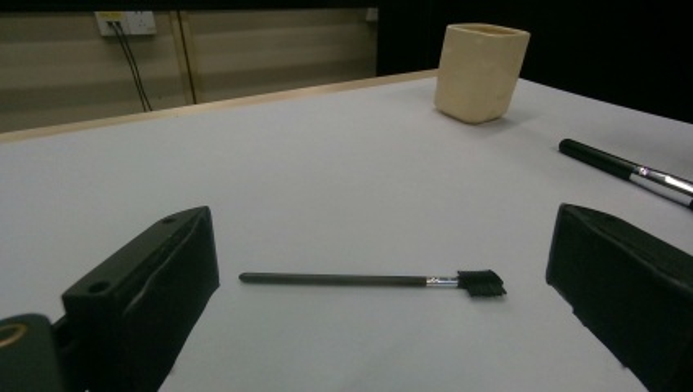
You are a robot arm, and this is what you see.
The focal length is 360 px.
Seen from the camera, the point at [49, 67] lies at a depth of 114 centimetres.
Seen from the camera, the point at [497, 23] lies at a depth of 102 centimetres.
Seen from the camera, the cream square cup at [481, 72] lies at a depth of 42 centimetres.
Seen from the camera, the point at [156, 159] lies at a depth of 34 centimetres.
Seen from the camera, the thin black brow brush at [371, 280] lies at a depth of 22 centimetres.
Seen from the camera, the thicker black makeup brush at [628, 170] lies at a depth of 35 centimetres.
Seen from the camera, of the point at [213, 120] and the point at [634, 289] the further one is the point at [213, 120].
